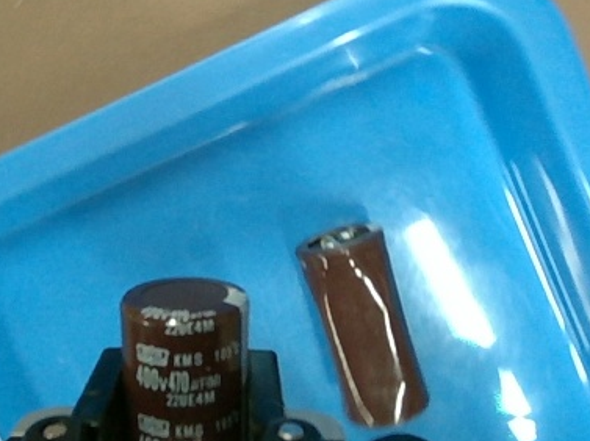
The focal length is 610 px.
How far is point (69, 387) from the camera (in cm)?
23.3
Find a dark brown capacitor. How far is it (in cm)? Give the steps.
Location: (183, 326)
Edges: (127, 396), (244, 396)
Span in pixels = 244 − 127 = 117 px
Physical span ≈ 2.6 cm
Depth = focal length × physical span ÷ span in pixels = 610 × 2.6 ÷ 117 = 13.6 cm
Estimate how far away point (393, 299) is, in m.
0.20
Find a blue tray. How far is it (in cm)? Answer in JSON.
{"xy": [424, 107], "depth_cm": 20.8}
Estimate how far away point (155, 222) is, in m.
0.22
